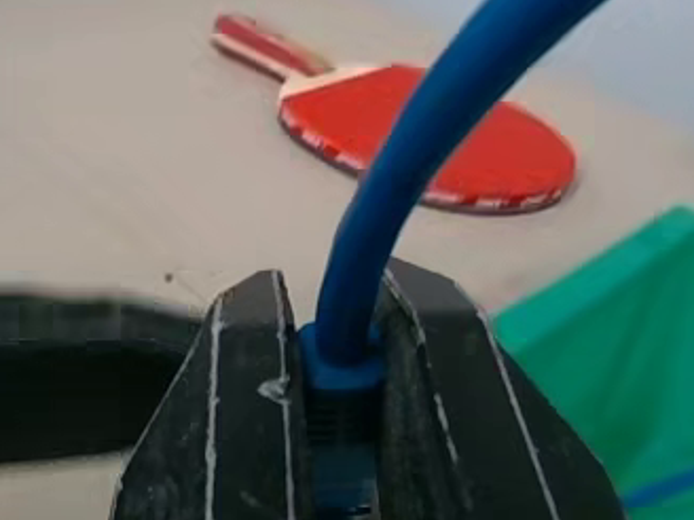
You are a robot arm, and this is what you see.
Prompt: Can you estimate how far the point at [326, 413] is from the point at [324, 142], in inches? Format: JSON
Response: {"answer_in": 13.7}

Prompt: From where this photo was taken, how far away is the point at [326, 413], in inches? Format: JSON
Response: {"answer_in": 3.3}

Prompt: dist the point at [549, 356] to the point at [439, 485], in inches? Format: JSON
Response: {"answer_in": 4.8}

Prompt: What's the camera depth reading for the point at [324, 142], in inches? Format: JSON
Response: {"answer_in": 16.7}

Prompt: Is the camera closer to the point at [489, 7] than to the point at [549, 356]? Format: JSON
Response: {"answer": true}

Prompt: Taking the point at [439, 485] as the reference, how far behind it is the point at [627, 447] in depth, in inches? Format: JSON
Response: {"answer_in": 6.6}

